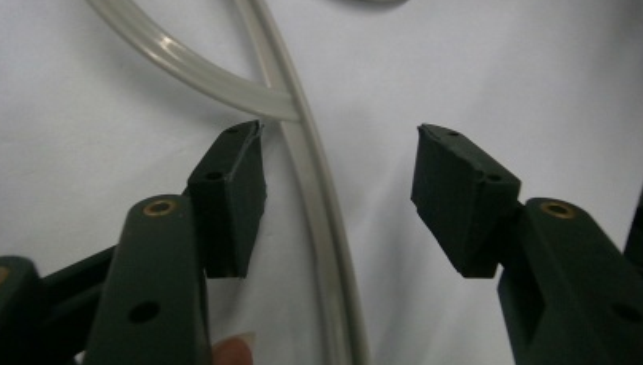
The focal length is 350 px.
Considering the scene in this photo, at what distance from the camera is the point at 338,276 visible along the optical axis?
109 millimetres

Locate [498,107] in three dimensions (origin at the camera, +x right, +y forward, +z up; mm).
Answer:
(75, 146, 32)

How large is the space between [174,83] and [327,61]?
0.174ft

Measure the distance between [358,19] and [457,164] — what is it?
82 mm

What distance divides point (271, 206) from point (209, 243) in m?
0.04

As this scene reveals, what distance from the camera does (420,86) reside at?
136 mm

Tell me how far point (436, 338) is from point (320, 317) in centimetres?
4.2

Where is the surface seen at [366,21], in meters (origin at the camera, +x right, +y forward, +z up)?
(0.018, 0.135, 0.063)

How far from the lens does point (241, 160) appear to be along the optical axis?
75 millimetres

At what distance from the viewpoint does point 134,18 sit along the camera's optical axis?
10.1 centimetres

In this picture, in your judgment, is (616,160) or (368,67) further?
(616,160)

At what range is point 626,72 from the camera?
6.88 inches

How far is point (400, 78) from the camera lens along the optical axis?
0.13 meters

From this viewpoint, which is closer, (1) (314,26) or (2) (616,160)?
(1) (314,26)

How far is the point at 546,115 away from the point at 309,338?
0.14 meters

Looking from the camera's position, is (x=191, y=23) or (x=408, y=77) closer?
(x=191, y=23)

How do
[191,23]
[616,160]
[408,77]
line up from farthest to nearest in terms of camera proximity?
[616,160] → [408,77] → [191,23]

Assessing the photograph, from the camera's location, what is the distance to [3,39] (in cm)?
9.7

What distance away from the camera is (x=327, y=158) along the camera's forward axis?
0.11m

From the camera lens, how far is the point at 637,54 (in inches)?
7.08

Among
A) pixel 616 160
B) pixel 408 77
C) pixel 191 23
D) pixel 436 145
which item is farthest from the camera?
pixel 616 160

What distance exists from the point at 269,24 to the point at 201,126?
4.2 cm

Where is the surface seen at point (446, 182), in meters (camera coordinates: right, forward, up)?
(0.031, 0.085, 0.000)
